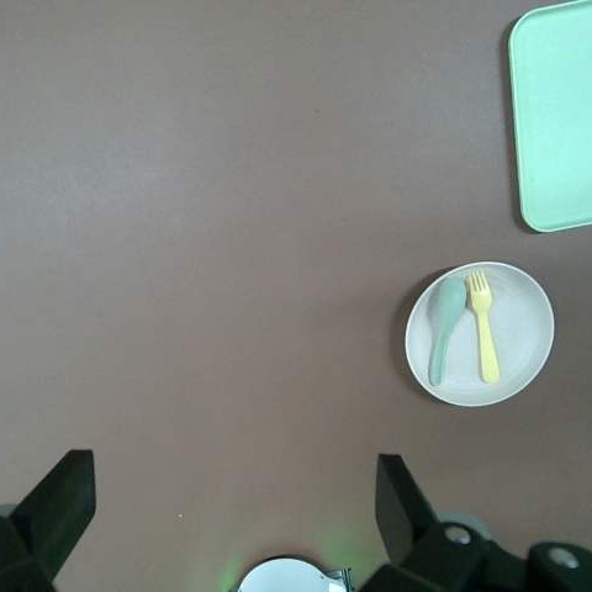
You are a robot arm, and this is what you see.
Input: In the real world, how wide is the plate @ (522, 313)?
Output: roughly 19.7 cm
Input: What's the depth of the spoon in this frame?
Output: roughly 62.4 cm
Input: How far does the plate @ (522, 313) lie from the point of view of this shot?
Output: roughly 64.4 cm
